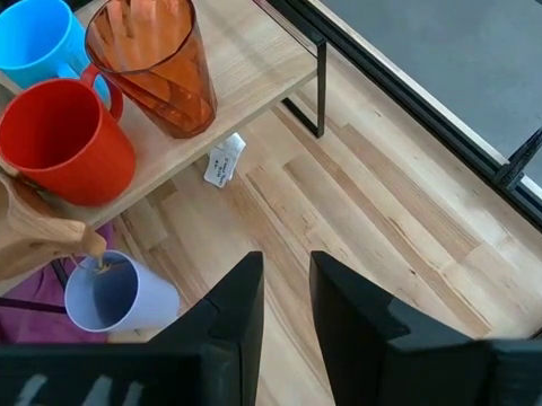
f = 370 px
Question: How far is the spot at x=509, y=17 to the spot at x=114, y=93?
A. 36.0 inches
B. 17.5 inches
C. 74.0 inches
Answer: C

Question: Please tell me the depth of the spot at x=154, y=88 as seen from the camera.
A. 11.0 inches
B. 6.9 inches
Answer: A

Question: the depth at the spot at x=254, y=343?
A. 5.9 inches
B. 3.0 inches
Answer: B

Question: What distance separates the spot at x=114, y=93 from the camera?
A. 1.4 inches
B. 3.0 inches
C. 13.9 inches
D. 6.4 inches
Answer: C

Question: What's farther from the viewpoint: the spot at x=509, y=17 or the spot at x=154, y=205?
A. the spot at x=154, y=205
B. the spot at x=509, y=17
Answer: B

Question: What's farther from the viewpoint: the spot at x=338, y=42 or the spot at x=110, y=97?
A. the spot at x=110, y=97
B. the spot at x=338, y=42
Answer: B

